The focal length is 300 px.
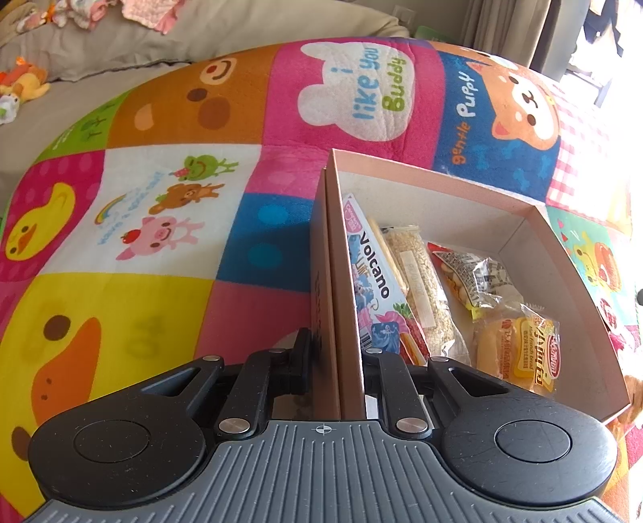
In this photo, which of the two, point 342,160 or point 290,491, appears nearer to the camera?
point 290,491

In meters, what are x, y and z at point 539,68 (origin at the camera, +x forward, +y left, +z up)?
(0.493, -0.551, 0.512)

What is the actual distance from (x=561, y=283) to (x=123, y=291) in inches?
12.72

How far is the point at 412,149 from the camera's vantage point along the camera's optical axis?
31.9 cm

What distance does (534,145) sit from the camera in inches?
12.22

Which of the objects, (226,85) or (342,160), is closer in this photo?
(342,160)

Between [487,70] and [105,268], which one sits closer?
[105,268]

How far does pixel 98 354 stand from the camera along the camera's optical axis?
13.4 centimetres

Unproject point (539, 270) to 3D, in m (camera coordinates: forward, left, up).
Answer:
(0.209, -0.183, -0.002)

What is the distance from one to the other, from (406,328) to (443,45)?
1.370 ft

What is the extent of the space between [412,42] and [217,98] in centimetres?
26.9

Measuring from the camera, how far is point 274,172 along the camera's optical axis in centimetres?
27.7

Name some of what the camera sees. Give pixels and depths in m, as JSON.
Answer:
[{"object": "Volcano packet", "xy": [372, 278], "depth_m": 0.166}, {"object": "crinkled snack bag", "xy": [470, 278], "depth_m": 0.202}, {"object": "colourful play mat", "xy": [161, 201], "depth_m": 0.247}, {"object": "wrapped french bread", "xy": [519, 350], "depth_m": 0.150}, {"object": "pink cardboard box", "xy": [442, 189], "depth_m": 0.210}, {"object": "grain bar", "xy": [422, 290], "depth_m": 0.183}]

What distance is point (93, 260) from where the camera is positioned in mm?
187

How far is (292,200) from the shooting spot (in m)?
0.249

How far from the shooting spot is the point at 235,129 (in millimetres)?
294

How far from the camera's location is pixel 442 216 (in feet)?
0.743

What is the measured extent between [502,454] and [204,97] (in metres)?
0.364
